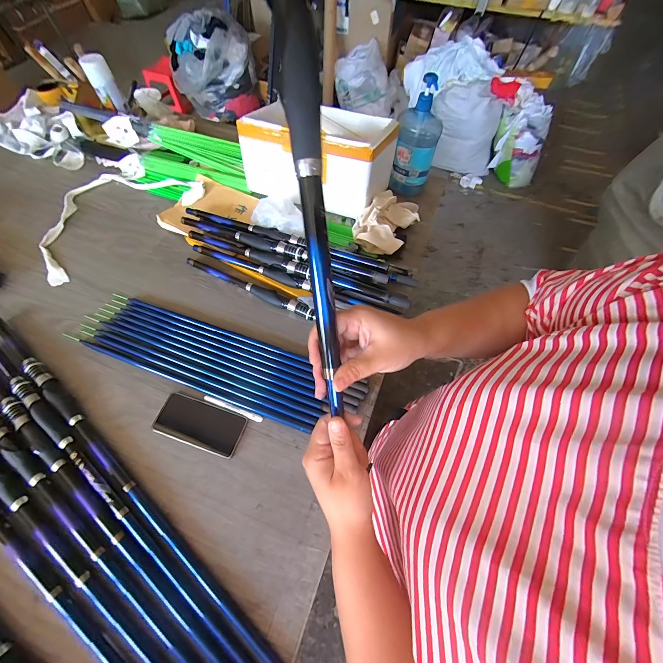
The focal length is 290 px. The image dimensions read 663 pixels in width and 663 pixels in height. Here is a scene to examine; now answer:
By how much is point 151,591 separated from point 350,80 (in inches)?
109.54

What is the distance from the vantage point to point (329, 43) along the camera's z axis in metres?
1.952

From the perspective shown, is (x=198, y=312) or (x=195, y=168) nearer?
(x=198, y=312)

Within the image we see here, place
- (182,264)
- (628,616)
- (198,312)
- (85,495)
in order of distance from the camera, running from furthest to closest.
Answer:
(182,264), (198,312), (85,495), (628,616)

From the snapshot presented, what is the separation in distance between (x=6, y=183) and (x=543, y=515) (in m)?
1.384

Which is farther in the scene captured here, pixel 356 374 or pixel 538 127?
pixel 538 127

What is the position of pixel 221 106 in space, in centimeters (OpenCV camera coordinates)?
(-79.9, -163.9, 214.1)

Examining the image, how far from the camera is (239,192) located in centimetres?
79.5

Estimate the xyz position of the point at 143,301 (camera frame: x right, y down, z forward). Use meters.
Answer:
(-0.430, -0.068, 0.671)

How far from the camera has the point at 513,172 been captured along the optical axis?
2166mm

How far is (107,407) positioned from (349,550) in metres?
0.538

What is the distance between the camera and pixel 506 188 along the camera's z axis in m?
2.220

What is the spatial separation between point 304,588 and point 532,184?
2.810 m

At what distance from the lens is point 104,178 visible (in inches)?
34.38

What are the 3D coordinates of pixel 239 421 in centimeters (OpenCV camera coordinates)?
(-17.1, 16.9, 54.9)

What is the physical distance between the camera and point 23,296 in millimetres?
676

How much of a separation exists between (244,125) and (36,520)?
0.829m

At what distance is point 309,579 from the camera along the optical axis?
0.448 meters

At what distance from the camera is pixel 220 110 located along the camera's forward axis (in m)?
2.169

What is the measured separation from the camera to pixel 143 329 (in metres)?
0.633

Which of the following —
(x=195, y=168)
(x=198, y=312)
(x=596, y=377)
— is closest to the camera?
(x=596, y=377)

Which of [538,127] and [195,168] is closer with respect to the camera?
[195,168]

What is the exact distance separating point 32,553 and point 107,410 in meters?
0.220
